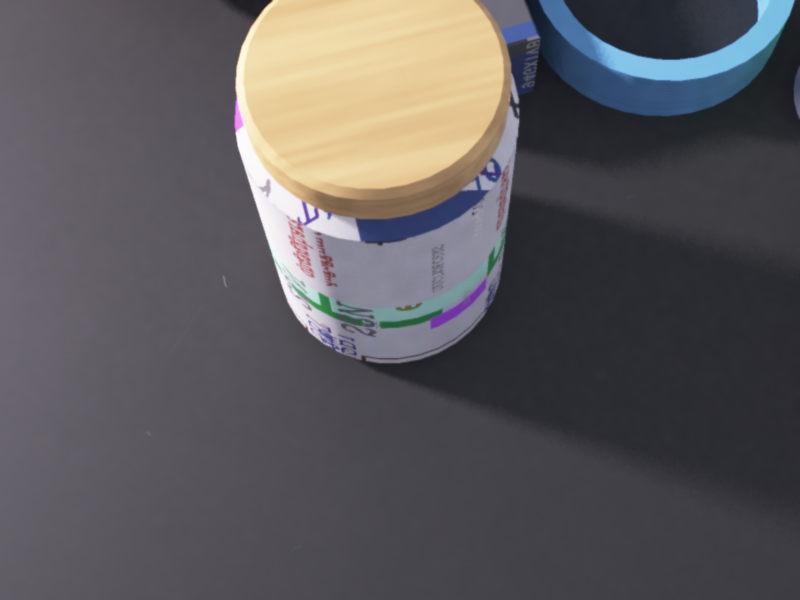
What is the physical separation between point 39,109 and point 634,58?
0.21m

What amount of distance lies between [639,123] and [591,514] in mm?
140

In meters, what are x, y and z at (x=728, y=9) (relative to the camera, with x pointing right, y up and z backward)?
(0.119, 0.105, -0.458)

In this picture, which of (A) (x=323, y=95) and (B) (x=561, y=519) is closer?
(A) (x=323, y=95)

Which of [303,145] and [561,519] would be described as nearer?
[303,145]

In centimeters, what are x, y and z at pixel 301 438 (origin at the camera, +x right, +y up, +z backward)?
(-3.2, -4.5, -40.5)

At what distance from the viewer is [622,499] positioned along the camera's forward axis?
15.56 inches

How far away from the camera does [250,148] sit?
1.060 ft

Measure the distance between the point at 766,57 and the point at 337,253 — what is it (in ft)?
0.65

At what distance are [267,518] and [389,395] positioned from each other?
2.18 inches

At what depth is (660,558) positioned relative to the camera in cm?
38.8

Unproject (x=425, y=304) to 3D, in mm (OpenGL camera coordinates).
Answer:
(7, -1, -363)

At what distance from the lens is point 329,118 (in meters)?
0.31

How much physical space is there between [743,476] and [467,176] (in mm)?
154

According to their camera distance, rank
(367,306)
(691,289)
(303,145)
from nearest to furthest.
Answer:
(303,145) → (367,306) → (691,289)

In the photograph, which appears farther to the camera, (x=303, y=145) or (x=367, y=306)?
(x=367, y=306)

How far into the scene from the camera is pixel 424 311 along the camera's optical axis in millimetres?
368

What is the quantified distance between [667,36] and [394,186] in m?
0.20

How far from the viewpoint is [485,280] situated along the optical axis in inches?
15.01

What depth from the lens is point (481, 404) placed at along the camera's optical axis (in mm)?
408

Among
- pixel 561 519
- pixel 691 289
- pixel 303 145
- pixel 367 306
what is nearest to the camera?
pixel 303 145

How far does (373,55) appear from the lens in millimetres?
312

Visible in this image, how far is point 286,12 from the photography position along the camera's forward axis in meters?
0.32
